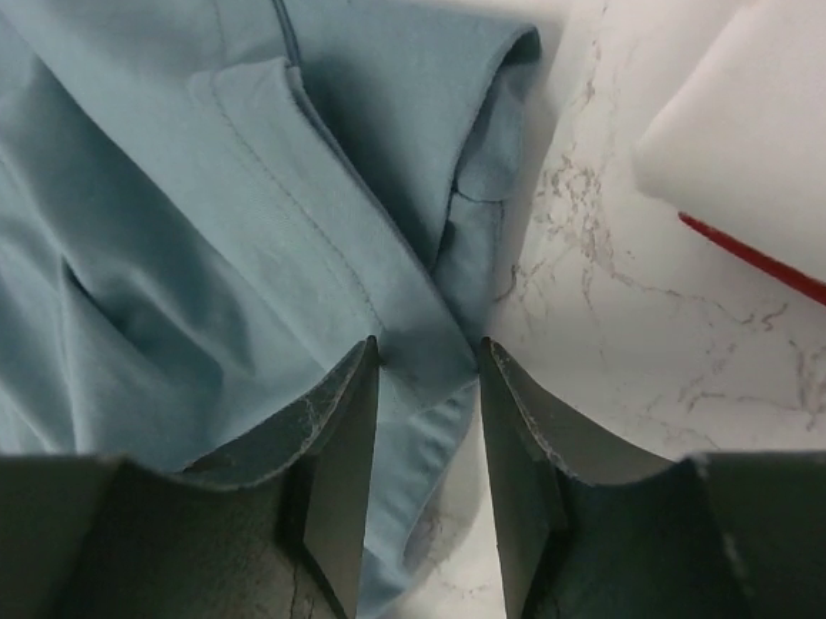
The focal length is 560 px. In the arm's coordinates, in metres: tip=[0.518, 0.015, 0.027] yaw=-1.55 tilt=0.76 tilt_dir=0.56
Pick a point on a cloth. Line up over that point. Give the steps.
Cloth: pixel (248, 170)
Spot straight below the gripper: (427, 355)
Gap right in the image ≈ -0.043 m
Gap up in the image ≈ 0.048 m
Image right, in the arm's axes = (cos(yaw), sin(yaw)) = (cos(-1.55), sin(-1.55)) = (0.021, -1.000)
Image up, in the arm's axes = (-sin(yaw), cos(yaw)) = (1.000, 0.021)
Move = gap right × image right + gap up × image up = -0.043 × (0.021, -1.000) + 0.048 × (1.000, 0.021) = (0.047, 0.044) m
New position = tip + move = (0.518, 0.015) + (0.047, 0.044) = (0.565, 0.059) m
Length of the move = √(0.047² + 0.044²) = 0.064 m
Already lined up (within 0.02 m)? 0.064 ≥ 0.02, so no
